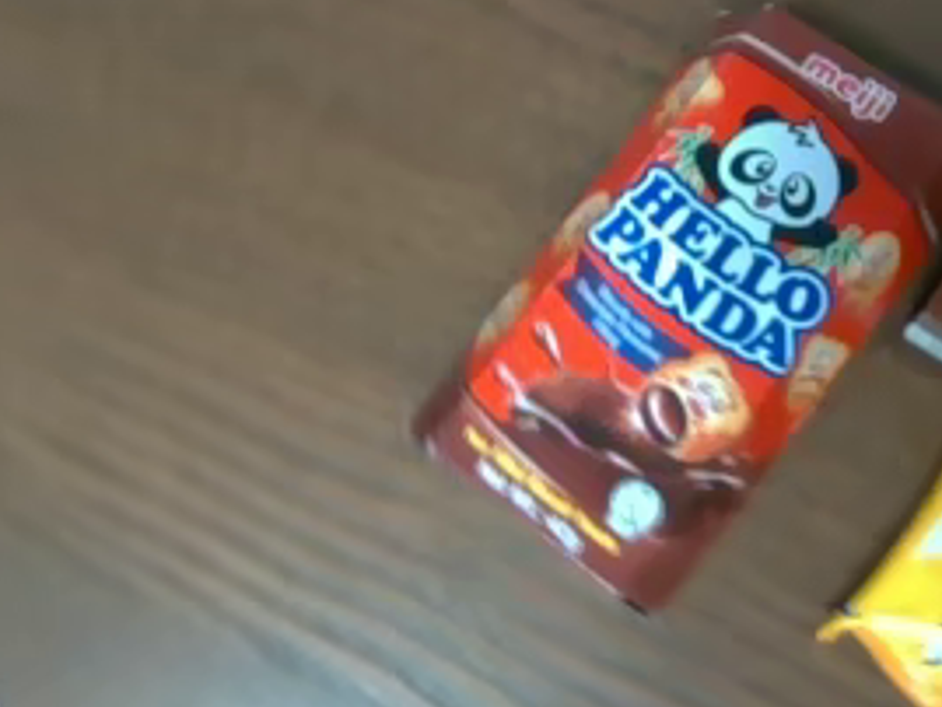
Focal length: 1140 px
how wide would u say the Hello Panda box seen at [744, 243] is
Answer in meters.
0.076 meters
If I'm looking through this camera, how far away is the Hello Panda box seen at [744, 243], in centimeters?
27.4 centimeters
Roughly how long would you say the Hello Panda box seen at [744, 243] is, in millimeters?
138 millimeters
